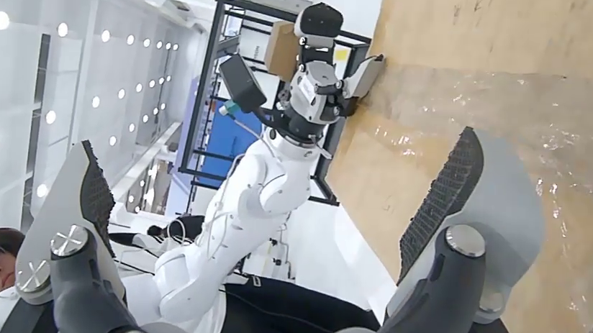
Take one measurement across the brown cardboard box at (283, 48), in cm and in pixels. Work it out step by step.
Real span ≈ 23.4 cm
Edges: (277, 76), (289, 22)
Span in the image = √((289 - 277)² + (76 - 22)²) = 55 px
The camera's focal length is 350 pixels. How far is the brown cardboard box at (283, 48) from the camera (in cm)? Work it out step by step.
Distance from the camera = focal length × real span / span in the image = 350 × 23.4 / 55 = 148.9 cm
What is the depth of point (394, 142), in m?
0.30
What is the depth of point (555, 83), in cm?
15.9
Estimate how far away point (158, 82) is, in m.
6.88
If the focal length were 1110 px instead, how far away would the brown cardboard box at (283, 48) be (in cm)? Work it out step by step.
Distance from the camera = focal length × real span / span in the image = 1110 × 23.4 / 55 = 472.3 cm
